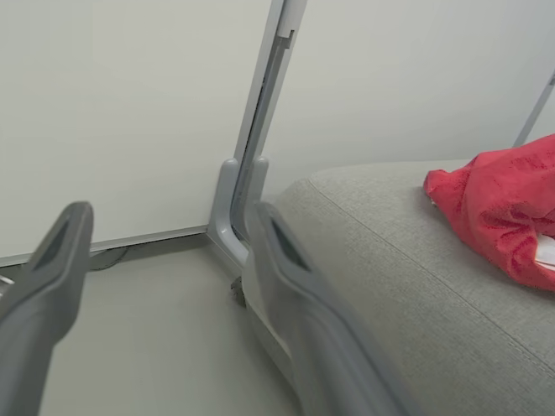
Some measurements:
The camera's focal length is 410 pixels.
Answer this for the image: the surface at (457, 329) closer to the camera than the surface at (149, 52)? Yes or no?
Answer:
yes
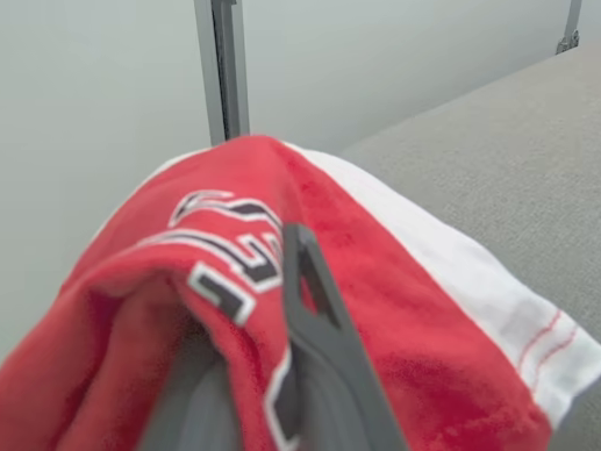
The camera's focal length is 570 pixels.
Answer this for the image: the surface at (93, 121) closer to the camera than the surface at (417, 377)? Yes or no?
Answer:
no
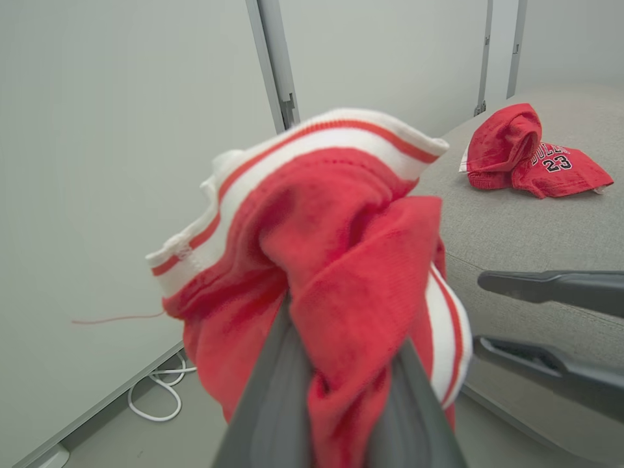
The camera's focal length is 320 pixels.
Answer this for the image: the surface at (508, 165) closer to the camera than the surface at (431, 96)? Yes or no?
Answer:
yes
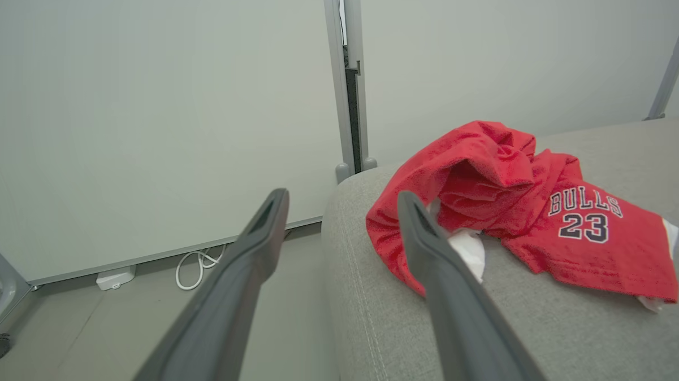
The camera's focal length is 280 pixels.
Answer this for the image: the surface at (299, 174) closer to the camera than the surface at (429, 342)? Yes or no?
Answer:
no
